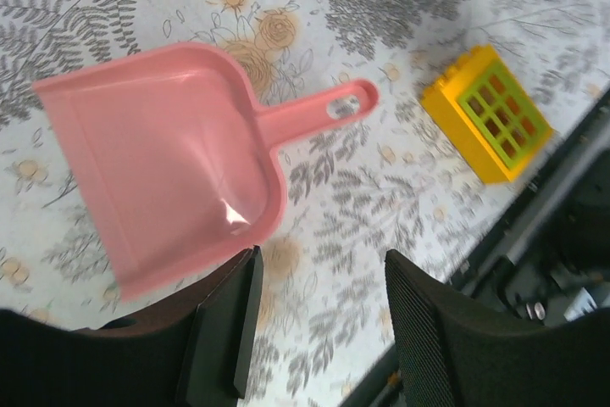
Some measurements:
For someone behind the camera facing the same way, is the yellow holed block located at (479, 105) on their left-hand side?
No.

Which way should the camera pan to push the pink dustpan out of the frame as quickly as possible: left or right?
Right.

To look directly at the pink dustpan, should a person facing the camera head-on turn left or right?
Right.

